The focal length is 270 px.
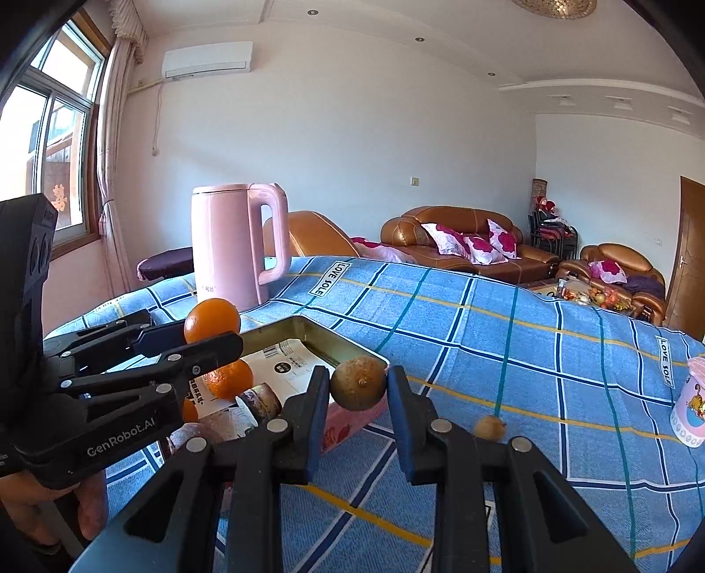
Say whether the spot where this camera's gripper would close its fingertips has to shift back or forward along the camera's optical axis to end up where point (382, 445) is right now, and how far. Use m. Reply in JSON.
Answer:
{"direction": "forward", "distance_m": 0.069}

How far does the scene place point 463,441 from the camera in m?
0.066

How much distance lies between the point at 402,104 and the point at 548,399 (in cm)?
292.3

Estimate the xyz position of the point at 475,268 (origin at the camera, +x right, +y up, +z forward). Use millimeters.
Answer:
(993, 289, 2084)

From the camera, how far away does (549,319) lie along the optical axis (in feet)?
1.034

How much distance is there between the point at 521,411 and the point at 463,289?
22.2cm

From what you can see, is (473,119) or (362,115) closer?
(362,115)

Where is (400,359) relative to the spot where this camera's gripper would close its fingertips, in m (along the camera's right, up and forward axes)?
(0.051, -0.029, 0.178)

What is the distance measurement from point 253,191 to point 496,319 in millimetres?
412

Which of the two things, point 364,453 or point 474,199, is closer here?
point 364,453

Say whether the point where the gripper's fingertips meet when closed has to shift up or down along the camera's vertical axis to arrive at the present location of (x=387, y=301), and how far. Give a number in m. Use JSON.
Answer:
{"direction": "up", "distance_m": 0.040}

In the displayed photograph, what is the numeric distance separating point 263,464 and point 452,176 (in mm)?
3266

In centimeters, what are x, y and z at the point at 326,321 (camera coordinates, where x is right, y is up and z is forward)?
(-4.2, -2.6, 39.1)

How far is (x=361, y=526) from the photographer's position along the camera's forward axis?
128 mm

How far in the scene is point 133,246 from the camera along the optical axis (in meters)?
1.663

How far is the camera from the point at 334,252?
1172 millimetres

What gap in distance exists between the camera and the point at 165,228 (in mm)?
1763

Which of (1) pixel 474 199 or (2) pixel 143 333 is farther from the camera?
(1) pixel 474 199

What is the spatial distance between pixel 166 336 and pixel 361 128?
8.559ft

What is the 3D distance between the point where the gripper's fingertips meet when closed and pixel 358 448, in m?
0.103

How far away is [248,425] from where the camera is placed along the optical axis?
0.209 meters

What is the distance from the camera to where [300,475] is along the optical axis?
0.204ft

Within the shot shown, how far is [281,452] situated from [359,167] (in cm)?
258.6

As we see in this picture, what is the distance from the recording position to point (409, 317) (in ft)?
1.234

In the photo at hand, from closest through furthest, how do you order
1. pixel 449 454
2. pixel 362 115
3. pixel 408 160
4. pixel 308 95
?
pixel 449 454 < pixel 308 95 < pixel 362 115 < pixel 408 160

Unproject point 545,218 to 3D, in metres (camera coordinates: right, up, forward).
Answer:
(2.657, 1.191, 2.974)

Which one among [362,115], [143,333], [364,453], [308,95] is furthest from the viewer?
[362,115]
